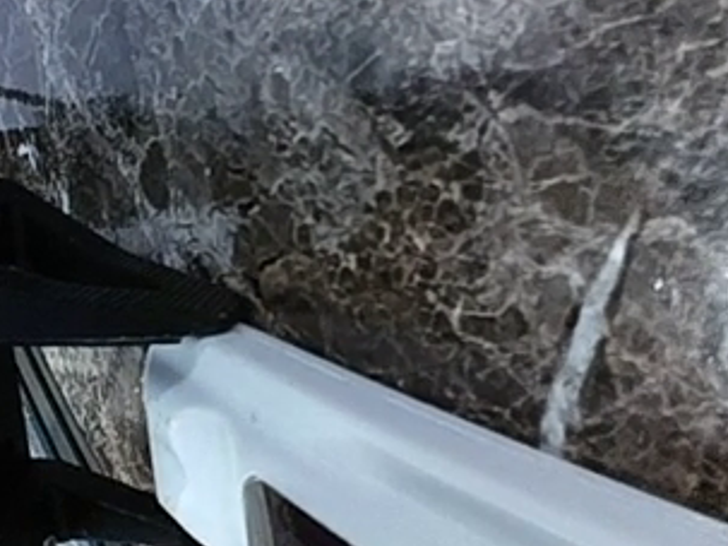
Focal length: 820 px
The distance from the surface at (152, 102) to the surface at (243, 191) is 1.7 inches.
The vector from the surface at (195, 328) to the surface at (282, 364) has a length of 0.9 inches.
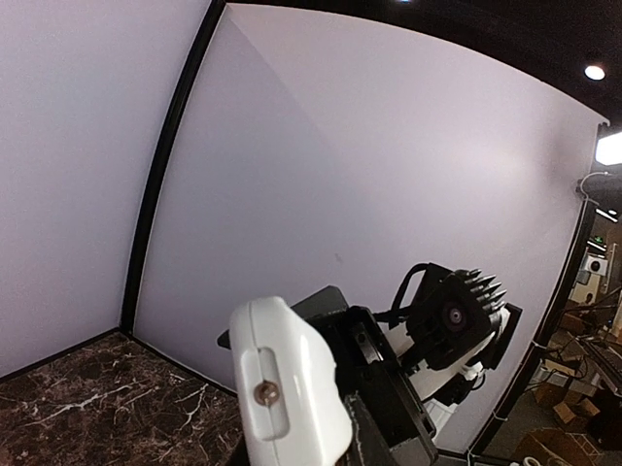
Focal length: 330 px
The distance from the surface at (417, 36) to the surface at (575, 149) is 17.6 inches.
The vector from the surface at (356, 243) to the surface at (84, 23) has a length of 28.0 inches.
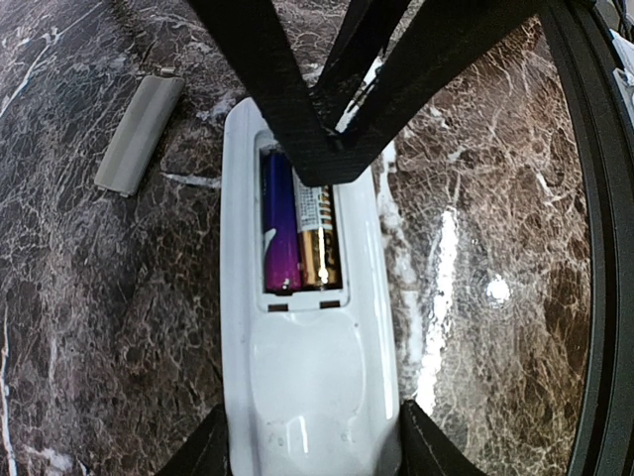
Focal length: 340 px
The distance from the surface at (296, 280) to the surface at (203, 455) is 2.0 inches.
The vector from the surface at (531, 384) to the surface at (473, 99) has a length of 4.8 inches.
